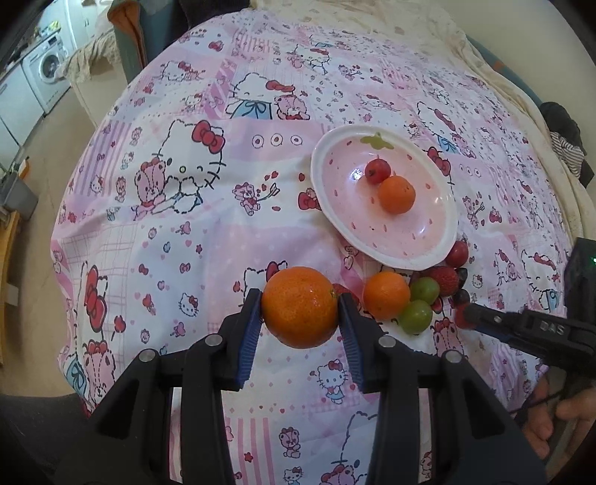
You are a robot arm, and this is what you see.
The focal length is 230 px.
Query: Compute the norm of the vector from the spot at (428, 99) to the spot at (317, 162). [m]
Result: 0.366 metres
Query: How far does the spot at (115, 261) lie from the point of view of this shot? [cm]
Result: 14.5 centimetres
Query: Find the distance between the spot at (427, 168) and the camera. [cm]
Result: 27.7 centimetres
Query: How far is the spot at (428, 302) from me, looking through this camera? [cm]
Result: 19.6 centimetres
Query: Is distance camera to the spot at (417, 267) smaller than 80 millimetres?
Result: No
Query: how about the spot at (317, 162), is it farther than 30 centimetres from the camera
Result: No
